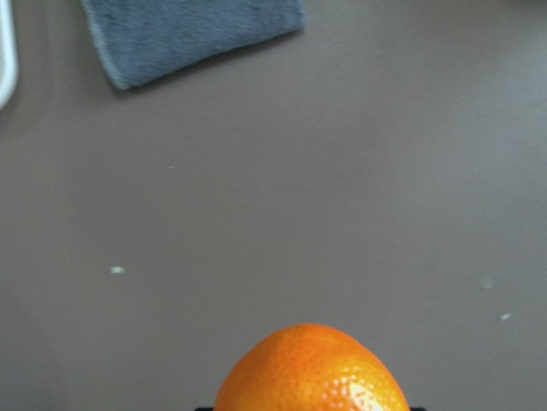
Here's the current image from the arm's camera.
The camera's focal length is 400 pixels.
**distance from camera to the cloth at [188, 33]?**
I'd say 23.6 cm.

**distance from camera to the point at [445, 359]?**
I'd say 23.2 cm.

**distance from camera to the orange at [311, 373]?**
I'd say 12.3 cm.

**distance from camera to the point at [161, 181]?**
I'd say 24.3 cm.

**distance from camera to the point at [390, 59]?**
I'd say 24.2 cm.

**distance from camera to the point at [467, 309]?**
I'd say 23.3 cm.

